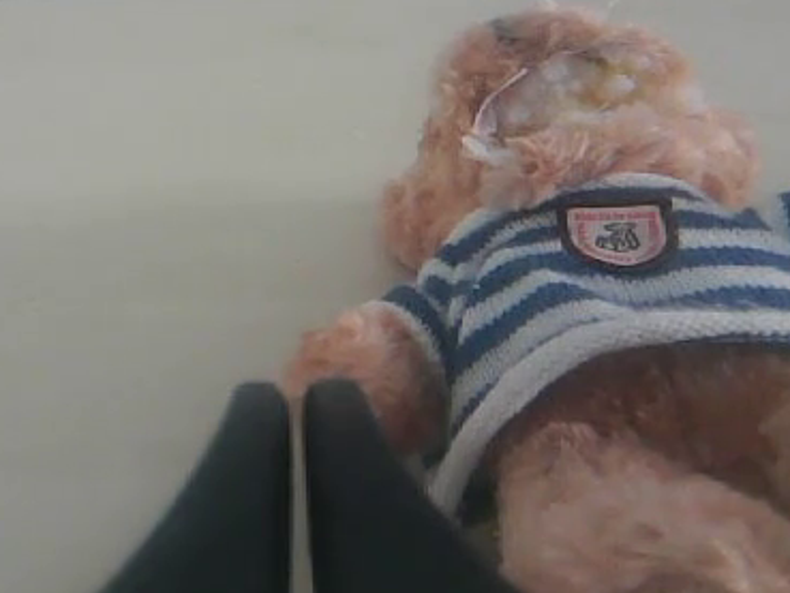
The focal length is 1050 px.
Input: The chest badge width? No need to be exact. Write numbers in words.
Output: Three centimetres.
